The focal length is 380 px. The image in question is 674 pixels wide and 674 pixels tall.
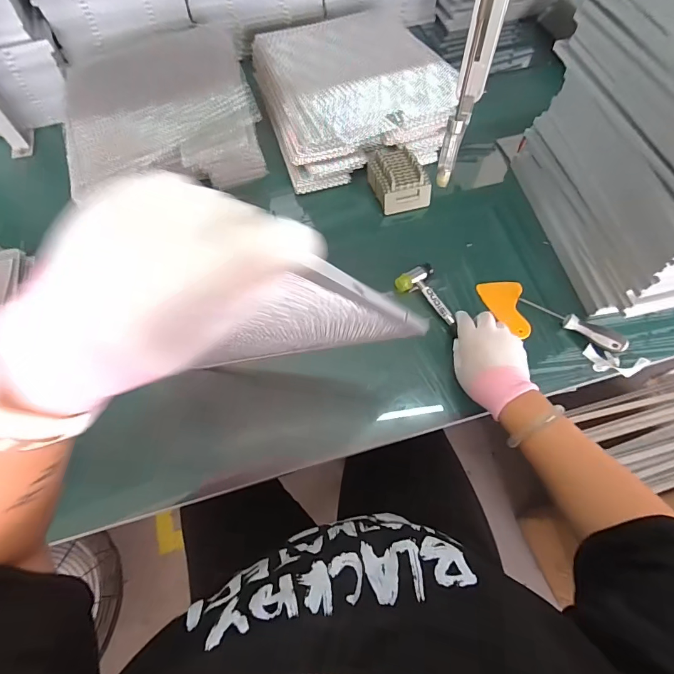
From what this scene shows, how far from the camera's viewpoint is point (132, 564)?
1061mm

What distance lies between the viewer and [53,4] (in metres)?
0.691

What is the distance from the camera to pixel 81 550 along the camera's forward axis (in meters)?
0.928

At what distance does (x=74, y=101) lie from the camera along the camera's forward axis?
0.669 meters

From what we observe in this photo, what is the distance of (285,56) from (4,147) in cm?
59.6

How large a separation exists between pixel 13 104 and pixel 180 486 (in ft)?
2.543

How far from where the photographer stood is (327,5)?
2.768 feet

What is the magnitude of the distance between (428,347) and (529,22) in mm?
853

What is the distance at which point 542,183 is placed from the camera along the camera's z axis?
0.658 m

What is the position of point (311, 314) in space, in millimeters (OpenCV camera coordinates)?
(-29, -25, 429)

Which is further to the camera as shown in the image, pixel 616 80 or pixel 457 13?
pixel 457 13

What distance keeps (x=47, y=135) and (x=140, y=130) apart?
0.404m

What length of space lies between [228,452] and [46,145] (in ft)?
2.481

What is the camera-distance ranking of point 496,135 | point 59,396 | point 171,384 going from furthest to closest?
point 496,135 > point 171,384 > point 59,396

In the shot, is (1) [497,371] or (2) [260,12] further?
(2) [260,12]

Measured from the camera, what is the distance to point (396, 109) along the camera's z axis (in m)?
0.651

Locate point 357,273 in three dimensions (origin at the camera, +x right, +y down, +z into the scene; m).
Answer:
(0.065, -0.202, 1.223)

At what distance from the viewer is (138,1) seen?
2.375ft

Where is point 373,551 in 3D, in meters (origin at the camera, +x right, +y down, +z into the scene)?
(0.029, 0.170, 0.303)

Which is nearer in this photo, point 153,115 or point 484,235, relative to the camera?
point 153,115

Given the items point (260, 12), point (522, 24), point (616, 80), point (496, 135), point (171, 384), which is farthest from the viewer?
point (496, 135)

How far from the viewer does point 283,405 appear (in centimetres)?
76.1

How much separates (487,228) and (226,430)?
2.362 ft
